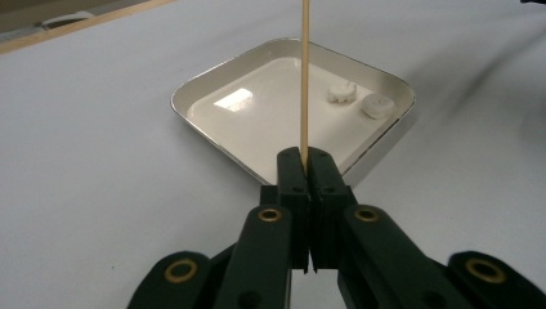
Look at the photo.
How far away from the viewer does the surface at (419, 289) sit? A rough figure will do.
2 in
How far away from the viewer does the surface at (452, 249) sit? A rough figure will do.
6 in
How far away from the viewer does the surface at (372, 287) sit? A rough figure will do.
2 in
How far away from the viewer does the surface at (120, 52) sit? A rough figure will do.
12 in
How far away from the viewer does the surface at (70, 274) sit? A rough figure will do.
6 in
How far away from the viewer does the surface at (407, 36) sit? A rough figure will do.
13 in
